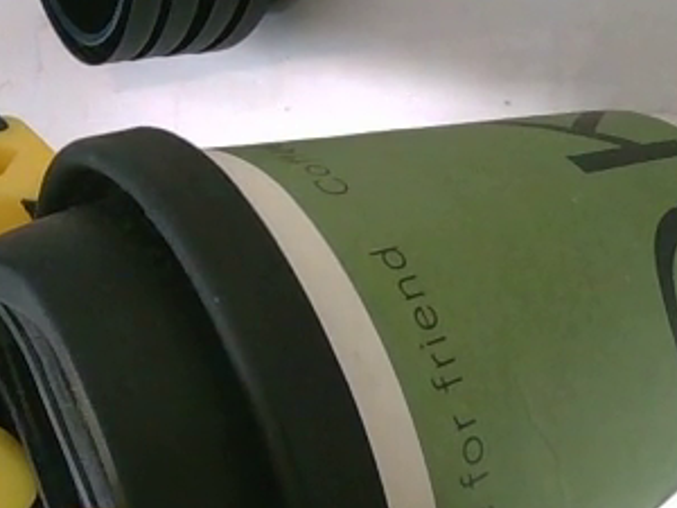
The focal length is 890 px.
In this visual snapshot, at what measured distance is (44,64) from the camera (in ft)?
1.585

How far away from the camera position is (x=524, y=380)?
0.339 feet

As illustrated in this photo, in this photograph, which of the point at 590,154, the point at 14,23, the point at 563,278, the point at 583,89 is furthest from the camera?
the point at 14,23

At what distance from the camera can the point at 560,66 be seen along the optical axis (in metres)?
0.183

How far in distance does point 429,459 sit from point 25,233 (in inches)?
2.04

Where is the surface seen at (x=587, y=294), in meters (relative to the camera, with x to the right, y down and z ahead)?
(0.032, 0.005, 0.113)

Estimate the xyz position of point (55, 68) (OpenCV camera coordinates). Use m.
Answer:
(-0.150, -0.098, 0.470)

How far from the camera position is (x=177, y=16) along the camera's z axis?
230mm

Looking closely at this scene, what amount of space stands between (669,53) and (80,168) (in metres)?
0.110

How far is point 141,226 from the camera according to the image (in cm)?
9.9

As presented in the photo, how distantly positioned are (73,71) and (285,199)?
0.377 m

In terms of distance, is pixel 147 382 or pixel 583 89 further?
pixel 583 89

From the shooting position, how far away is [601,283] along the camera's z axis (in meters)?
0.115

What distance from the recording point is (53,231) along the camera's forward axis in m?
0.100

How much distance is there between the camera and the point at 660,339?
0.392ft

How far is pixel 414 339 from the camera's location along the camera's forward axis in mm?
97

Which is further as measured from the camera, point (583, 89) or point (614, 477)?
point (583, 89)

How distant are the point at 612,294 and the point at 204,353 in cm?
5.6

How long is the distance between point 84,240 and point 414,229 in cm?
3.8

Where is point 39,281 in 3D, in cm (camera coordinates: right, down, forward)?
(-3.1, 0.3, 9.2)

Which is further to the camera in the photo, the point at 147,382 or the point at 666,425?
the point at 666,425

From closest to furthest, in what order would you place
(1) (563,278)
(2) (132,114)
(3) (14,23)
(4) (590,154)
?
1. (1) (563,278)
2. (4) (590,154)
3. (2) (132,114)
4. (3) (14,23)
